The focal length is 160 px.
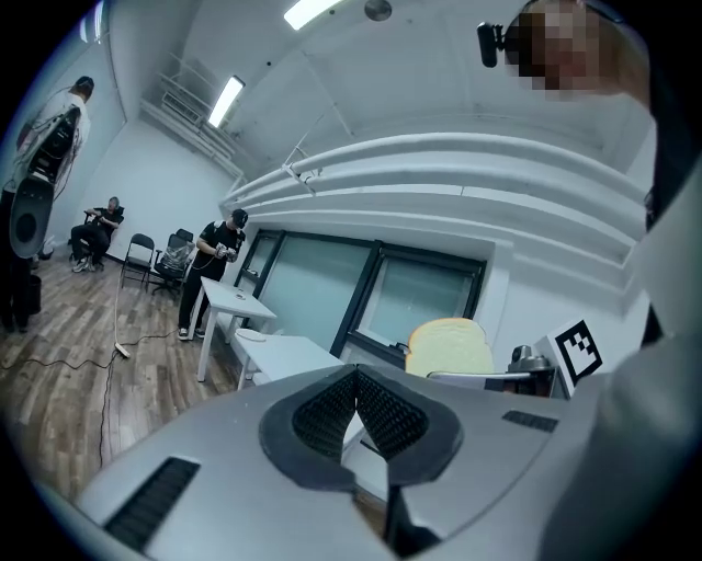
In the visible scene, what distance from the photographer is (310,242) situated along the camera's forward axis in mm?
2064

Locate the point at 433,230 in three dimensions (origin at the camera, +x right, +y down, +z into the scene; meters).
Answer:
(0.526, -0.338, 0.993)

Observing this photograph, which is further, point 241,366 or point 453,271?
point 241,366

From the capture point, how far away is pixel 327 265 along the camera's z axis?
1806 millimetres

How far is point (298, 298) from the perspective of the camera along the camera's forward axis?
1885 millimetres

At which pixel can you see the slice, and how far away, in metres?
[450, 348], 0.163 metres

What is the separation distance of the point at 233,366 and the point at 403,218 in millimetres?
2182

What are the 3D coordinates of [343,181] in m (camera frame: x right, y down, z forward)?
(-0.072, -0.775, 1.152)

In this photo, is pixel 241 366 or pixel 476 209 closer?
pixel 476 209

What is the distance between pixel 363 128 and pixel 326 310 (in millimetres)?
2231

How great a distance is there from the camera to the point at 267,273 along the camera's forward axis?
7.570 feet

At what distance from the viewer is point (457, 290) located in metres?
1.105

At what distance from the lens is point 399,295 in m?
1.323

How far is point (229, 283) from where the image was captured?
2650 millimetres

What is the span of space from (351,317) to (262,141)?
3543mm

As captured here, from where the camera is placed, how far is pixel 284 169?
4.095 feet

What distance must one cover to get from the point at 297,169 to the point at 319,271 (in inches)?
41.43

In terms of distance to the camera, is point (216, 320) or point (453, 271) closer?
point (453, 271)
